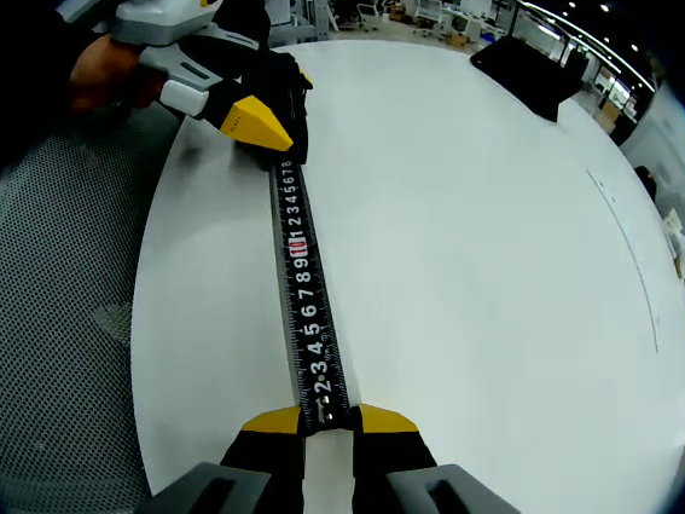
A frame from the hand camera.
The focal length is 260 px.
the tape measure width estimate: 24 mm
